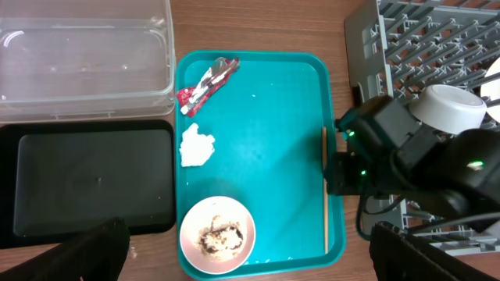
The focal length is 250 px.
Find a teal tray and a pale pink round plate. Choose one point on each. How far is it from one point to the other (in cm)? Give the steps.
Teal tray: pixel (264, 115), depth ~ 49.7 cm
Pale pink round plate: pixel (214, 206), depth ~ 43.2 cm
Gap across the image ~ 18.3 cm
Depth gap = 49.7 - 43.2 = 6.5 cm
Distance = sqrt(gap across the image**2 + depth gap**2) = sqrt(18.3**2 + 6.5**2) = 19.4 cm
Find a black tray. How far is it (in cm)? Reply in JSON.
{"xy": [87, 171], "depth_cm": 43.1}
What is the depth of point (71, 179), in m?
0.42
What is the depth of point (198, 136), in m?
0.44
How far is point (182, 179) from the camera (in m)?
0.45
